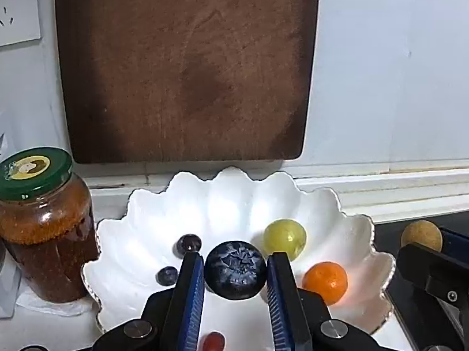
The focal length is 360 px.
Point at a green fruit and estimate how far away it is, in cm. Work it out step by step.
Location: (285, 236)
Edges: (263, 234), (305, 242)
Apparent size = √((305 − 263)² + (242 − 234)²) = 43 px
True size ≈ 4.6 cm
Depth = focal length × true size / apparent size = 360 × 4.6 / 43 = 38.5 cm
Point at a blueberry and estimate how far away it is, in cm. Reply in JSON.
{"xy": [235, 269], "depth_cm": 11.6}
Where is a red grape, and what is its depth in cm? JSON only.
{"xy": [211, 345], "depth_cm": 27.8}
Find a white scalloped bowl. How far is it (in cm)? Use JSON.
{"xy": [135, 224], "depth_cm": 37.0}
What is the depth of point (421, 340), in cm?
29.1
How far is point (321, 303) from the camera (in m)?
0.09
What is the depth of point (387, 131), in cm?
45.4
